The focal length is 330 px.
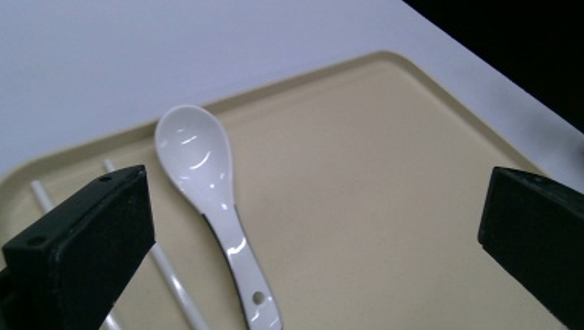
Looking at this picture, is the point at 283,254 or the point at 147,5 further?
the point at 147,5

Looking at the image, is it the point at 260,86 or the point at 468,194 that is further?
the point at 468,194

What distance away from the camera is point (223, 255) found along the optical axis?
164mm

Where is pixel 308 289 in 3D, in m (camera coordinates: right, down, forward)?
(0.009, 0.068, 0.179)

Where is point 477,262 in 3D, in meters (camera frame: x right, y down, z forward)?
(0.130, 0.068, 0.235)

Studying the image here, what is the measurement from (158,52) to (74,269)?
232 millimetres

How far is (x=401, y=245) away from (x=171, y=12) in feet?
0.89

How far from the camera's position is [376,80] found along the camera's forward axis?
33.6 centimetres

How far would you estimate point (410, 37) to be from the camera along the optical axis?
0.44 m

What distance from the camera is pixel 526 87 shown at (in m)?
0.48

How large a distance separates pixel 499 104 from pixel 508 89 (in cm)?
5.5

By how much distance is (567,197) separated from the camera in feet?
0.24

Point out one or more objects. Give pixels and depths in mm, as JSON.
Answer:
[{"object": "beige tray", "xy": [386, 177], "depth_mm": 254}, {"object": "white ceramic spoon", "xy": [210, 188], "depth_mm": 182}]

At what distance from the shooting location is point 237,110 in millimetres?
238

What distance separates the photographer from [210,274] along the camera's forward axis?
165 mm

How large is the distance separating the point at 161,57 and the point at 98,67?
1.82 inches

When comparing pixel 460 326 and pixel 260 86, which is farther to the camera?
pixel 260 86

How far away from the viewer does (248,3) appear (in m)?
0.35
